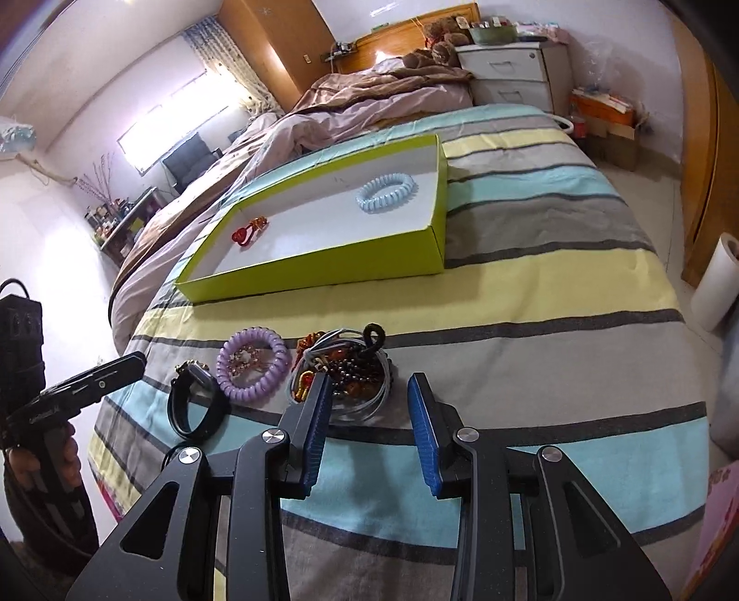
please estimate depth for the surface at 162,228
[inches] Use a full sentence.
The surface at 162,228 sits 35 inches from the camera.

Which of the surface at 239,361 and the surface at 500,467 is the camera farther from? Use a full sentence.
Of the surface at 239,361 and the surface at 500,467, the one sitting further away is the surface at 239,361.

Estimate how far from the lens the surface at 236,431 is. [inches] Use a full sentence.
In camera coordinates, the surface at 236,431 has a depth of 6 inches.

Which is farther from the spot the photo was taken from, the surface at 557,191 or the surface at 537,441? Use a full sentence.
Between the surface at 537,441 and the surface at 557,191, the one that lies farther from the camera is the surface at 557,191.

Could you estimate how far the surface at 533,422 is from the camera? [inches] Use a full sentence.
The depth of the surface at 533,422 is 4 inches.

